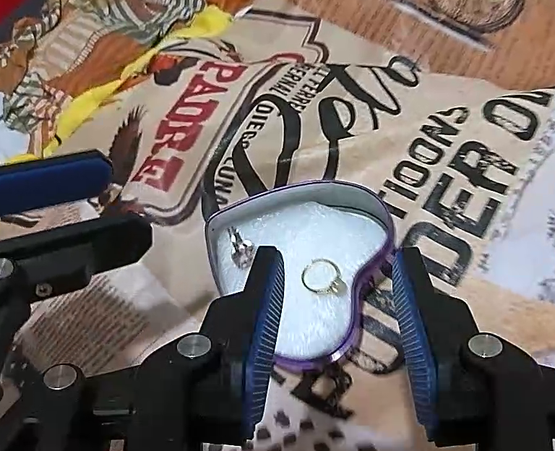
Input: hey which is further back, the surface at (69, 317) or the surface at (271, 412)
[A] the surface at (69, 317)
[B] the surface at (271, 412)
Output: A
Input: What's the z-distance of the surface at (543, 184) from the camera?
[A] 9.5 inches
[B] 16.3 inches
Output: A
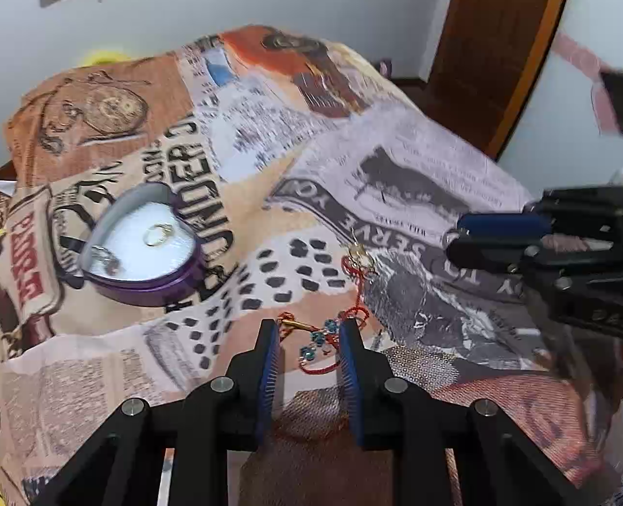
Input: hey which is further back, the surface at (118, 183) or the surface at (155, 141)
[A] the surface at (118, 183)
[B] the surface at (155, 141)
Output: B
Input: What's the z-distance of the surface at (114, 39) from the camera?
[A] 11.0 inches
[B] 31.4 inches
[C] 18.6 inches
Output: B
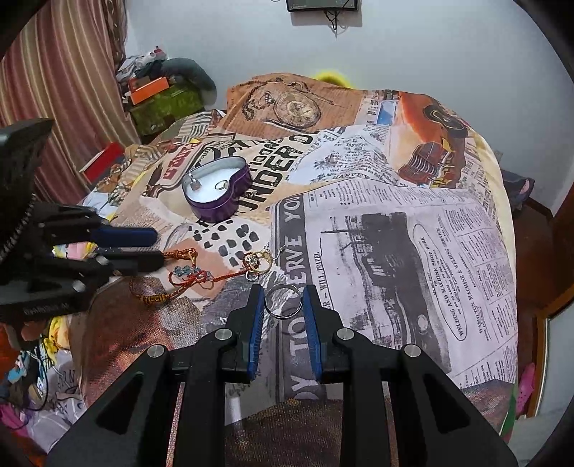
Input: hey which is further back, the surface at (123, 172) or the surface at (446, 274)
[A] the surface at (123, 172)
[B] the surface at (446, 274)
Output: A
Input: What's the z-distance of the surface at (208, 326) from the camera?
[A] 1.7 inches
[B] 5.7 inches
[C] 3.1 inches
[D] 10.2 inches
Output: B
